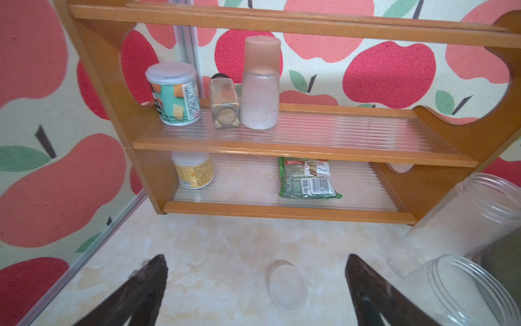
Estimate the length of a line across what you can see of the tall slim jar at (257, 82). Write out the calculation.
Physical span ≈ 5.1 cm
Edges: (242, 82), (278, 83)
Span in the image = √((278 - 242)² + (83 - 82)²) = 36 px
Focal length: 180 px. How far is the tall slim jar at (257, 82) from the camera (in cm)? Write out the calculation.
Depth = focal length × physical span / span in the image = 180 × 5.1 / 36 = 25.5 cm
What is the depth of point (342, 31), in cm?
15.9
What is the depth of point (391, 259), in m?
0.305
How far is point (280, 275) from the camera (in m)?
0.279
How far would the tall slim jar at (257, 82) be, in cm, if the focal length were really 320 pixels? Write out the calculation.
Depth = focal length × physical span / span in the image = 320 × 5.1 / 36 = 45.3 cm
